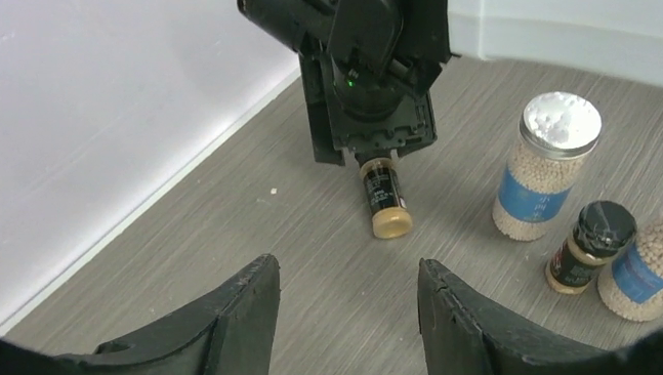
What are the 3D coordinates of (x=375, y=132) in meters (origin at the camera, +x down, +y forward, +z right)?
(-0.047, 0.382, 0.039)

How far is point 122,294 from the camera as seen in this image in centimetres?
47.2

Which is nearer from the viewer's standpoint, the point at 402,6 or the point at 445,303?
the point at 445,303

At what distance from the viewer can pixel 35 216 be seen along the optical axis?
0.463 meters

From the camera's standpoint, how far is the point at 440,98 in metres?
0.557

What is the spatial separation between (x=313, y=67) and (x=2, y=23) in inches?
9.72

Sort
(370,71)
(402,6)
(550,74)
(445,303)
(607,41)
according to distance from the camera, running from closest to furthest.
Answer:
(445,303), (607,41), (402,6), (370,71), (550,74)

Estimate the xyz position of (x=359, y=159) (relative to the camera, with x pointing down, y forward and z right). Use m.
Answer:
(-0.030, 0.477, 0.031)

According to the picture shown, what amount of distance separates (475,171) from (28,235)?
18.85 inches

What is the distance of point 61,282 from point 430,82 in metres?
0.452

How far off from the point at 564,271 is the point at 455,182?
0.498 feet

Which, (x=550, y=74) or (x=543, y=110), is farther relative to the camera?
(x=550, y=74)

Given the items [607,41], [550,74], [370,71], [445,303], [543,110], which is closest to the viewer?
[445,303]

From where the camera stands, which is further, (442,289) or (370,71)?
(370,71)

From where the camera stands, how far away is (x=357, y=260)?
1.481 ft

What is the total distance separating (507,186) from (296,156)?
0.826 feet

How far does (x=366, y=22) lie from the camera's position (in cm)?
22.1

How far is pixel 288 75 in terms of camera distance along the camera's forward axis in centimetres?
62.1

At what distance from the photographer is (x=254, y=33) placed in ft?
1.833

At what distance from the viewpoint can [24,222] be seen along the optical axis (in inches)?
18.03

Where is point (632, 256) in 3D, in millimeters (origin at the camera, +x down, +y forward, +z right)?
(54, 328, 235)

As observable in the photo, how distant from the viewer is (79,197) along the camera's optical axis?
489 millimetres

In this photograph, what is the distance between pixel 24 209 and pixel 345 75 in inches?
14.51
